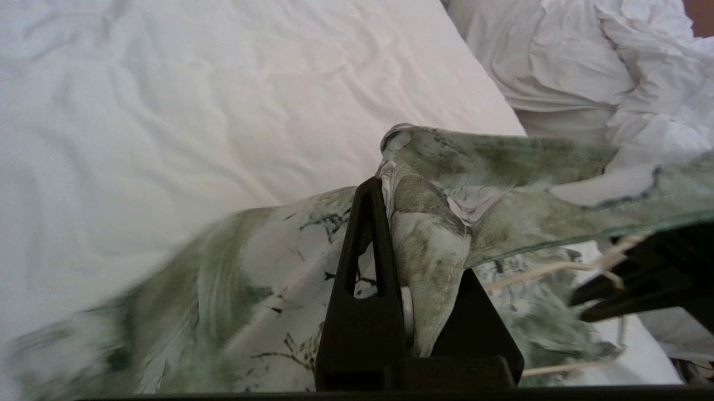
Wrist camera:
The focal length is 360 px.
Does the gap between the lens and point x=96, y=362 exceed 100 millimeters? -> yes
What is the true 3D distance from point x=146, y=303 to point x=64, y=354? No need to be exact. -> 56 millimeters
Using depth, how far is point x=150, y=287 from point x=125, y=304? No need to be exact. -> 20 millimeters
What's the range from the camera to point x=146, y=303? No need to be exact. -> 269 millimeters
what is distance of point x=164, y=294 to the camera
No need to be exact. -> 273 millimeters
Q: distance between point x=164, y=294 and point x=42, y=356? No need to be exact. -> 79 millimeters
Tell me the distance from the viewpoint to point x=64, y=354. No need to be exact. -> 243 millimeters
